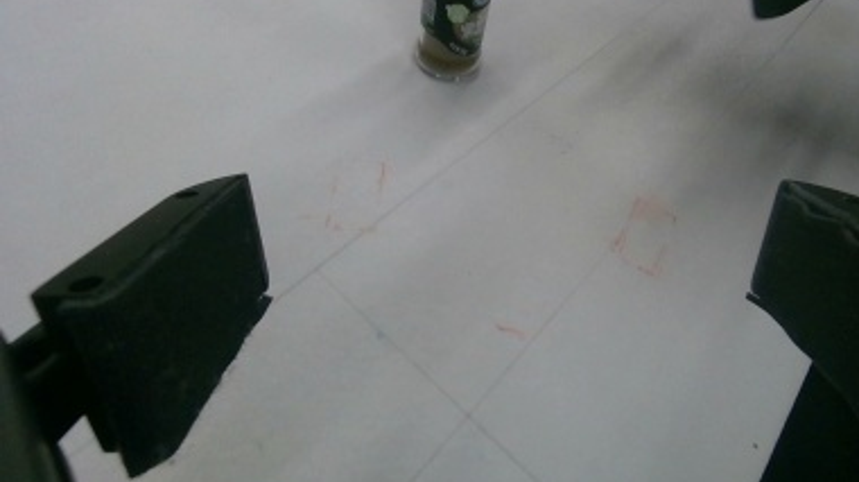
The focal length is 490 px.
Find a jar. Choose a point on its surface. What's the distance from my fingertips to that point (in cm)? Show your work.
Where the fingertips would meet: at (501, 218), depth ≈ 10.8 cm
Jar: at (453, 23), depth ≈ 26.4 cm
Ahead = object depth - fingertip depth = 26.4 - 10.8 = 15.6 cm
Right of the fingertips ≈ -1.9 cm
Down from the fingertips ≈ -11.2 cm
Straight-line distance = sqrt(ahead^2 + right^2 + down^2) = sqrt(15.6^2 + (-1.9)^2 + (-11.2)^2) = 19.3 cm
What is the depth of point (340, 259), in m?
0.224
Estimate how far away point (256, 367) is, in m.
0.193
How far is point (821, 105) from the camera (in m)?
0.352
